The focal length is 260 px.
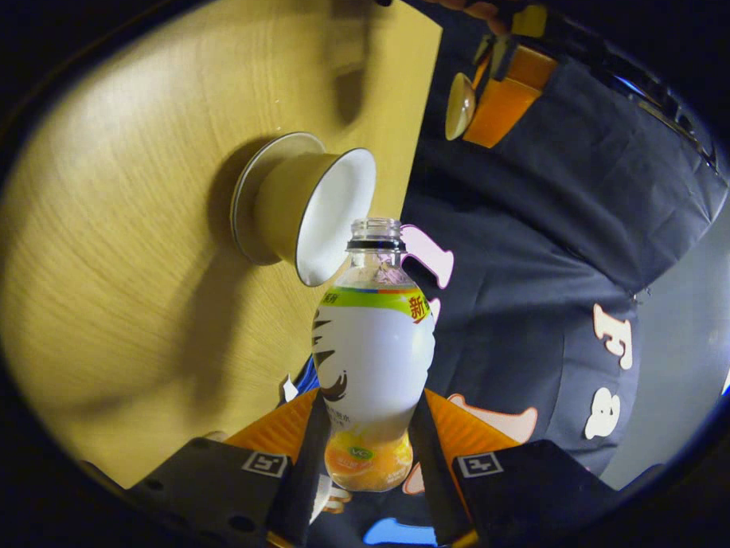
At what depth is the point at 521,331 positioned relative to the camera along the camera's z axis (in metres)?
0.748

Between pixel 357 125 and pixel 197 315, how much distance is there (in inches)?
10.00

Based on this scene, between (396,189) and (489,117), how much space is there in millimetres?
437

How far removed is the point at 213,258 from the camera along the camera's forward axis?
146mm

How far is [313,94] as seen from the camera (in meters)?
0.140

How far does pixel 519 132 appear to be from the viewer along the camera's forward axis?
526 mm

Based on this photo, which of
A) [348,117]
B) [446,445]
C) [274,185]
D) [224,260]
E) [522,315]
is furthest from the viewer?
[522,315]

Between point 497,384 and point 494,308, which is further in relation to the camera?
point 494,308

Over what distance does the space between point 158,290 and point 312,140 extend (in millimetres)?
142

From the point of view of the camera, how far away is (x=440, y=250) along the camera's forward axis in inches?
34.12

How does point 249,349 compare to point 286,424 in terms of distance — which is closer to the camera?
point 286,424

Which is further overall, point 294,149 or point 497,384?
point 497,384

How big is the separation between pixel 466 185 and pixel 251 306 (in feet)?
2.698

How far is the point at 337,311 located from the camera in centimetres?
11.1

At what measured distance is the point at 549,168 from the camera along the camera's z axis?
574 millimetres

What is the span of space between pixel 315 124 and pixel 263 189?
0.094 m

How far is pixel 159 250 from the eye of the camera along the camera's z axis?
0.324 feet

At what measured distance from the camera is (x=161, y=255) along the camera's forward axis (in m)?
0.101

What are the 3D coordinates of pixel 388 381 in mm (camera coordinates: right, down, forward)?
(11, 56, 106)

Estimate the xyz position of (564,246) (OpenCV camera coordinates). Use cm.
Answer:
(83.8, -14.0, 81.4)

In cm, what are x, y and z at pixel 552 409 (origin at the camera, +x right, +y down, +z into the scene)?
(59.3, 48.6, 52.0)

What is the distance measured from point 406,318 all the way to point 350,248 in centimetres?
4.6

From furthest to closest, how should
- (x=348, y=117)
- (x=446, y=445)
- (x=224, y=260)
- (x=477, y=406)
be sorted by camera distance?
(x=477, y=406) → (x=348, y=117) → (x=224, y=260) → (x=446, y=445)
